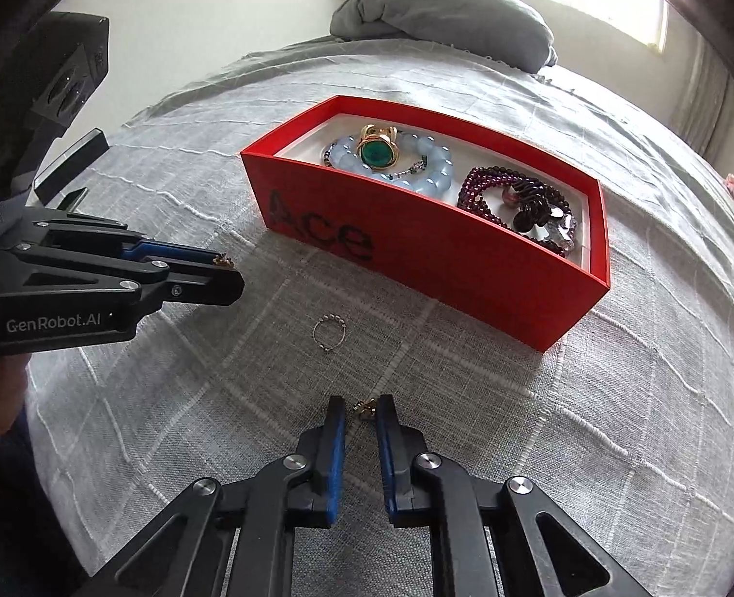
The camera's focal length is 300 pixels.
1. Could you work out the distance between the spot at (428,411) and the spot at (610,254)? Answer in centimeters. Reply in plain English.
The real-world distance between the spot at (428,411) and the spot at (610,254) is approximately 17.7 cm.
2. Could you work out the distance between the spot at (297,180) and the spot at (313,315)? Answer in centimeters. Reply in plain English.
The real-world distance between the spot at (297,180) and the spot at (313,315) is approximately 6.6 cm.
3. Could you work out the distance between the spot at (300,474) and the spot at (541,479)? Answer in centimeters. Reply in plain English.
The real-world distance between the spot at (300,474) and the spot at (541,479) is approximately 10.1 cm.
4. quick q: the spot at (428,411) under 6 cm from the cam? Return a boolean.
False
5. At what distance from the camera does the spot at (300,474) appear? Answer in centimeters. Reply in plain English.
The depth of the spot at (300,474) is 6.9 cm.
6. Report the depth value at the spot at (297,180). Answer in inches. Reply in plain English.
The spot at (297,180) appears at a camera distance of 5.1 in.
